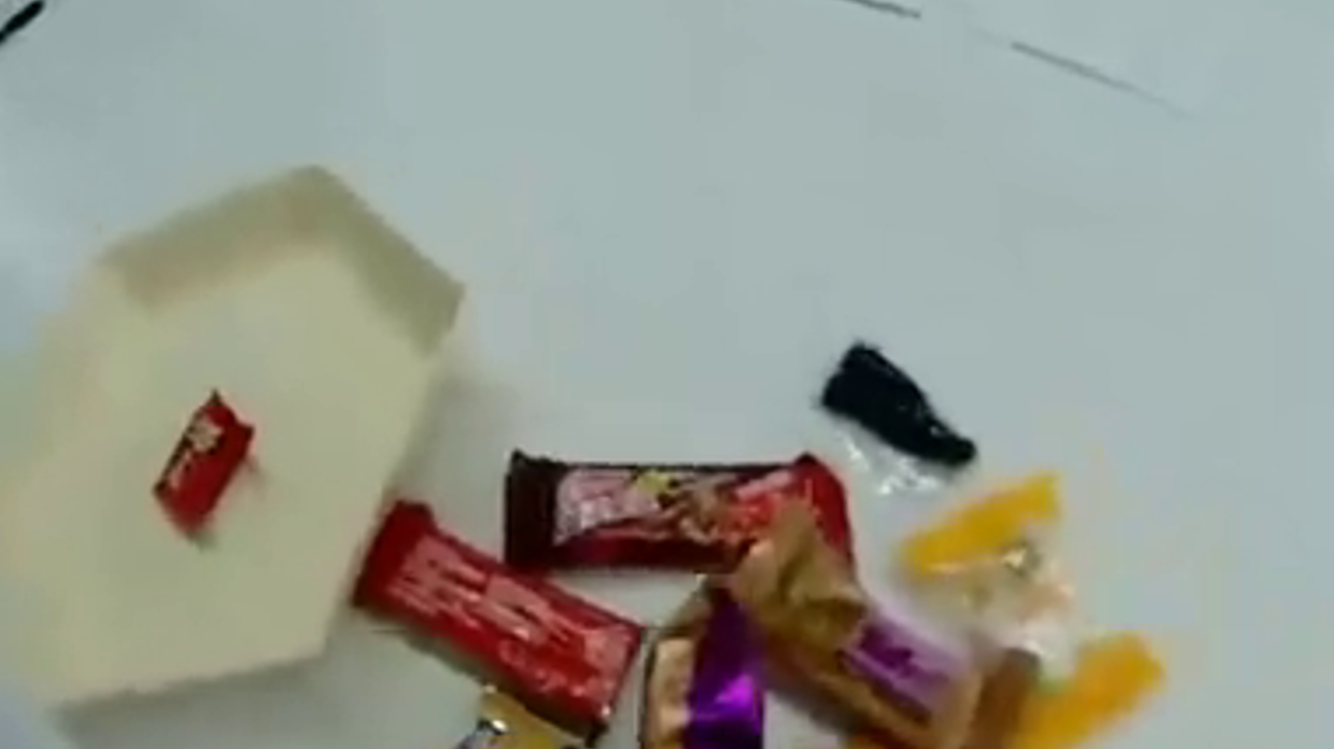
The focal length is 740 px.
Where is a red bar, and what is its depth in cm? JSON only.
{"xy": [498, 617], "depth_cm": 18.2}
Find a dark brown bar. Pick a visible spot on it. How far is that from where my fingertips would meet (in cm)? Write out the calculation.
Where the fingertips would meet: at (740, 726), depth ~ 12.8 cm
Dark brown bar: at (674, 505), depth ~ 19.7 cm
Ahead = object depth - fingertip depth = 19.7 - 12.8 = 6.9 cm
Right of the fingertips ~ -1.3 cm
Down from the fingertips ~ -3.4 cm
Straight-line distance = sqrt(ahead**2 + right**2 + down**2) = sqrt(6.9**2 + (-1.3)**2 + (-3.4)**2) = 7.8 cm
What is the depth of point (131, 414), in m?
0.23
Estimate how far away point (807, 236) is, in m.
0.26
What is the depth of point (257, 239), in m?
0.26
